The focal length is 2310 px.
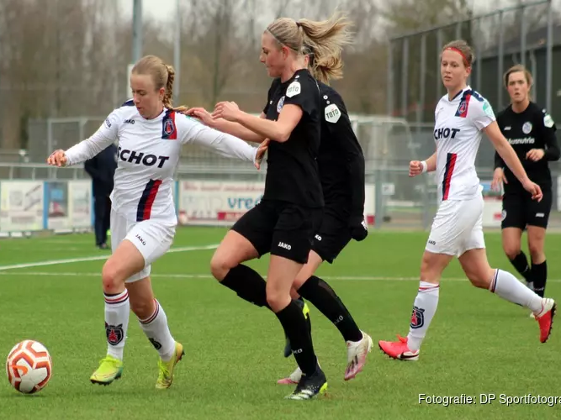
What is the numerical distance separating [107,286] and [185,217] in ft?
135

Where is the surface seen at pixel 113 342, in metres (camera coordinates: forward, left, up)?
(14.05, 1.02, -0.81)

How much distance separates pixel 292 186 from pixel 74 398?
5.68ft

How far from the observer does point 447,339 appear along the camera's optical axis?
1856cm

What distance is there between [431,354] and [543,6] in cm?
6243

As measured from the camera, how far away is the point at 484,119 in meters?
16.6

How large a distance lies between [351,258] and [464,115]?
809 inches

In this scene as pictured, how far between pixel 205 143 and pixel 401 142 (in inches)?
2363

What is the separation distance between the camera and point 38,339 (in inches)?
715

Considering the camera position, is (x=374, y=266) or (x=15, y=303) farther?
(x=374, y=266)

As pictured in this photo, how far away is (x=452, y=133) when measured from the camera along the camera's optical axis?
661 inches

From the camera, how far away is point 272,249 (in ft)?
43.2

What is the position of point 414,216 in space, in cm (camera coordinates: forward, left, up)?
(5622, -326, -15)

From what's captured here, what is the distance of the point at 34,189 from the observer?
152 feet

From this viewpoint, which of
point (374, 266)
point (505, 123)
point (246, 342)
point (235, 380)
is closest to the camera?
point (235, 380)

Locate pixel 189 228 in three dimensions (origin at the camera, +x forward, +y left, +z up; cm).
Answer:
(5362, 211, -44)

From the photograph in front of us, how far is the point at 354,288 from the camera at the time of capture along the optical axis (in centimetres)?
2735

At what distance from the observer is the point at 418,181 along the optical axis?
59.1 metres

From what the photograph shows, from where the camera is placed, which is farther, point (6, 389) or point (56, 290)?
point (56, 290)

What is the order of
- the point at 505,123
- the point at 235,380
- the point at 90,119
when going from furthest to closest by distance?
1. the point at 90,119
2. the point at 505,123
3. the point at 235,380

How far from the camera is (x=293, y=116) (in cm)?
1277

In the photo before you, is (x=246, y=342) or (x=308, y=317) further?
(x=246, y=342)

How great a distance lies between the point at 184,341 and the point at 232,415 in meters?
6.09
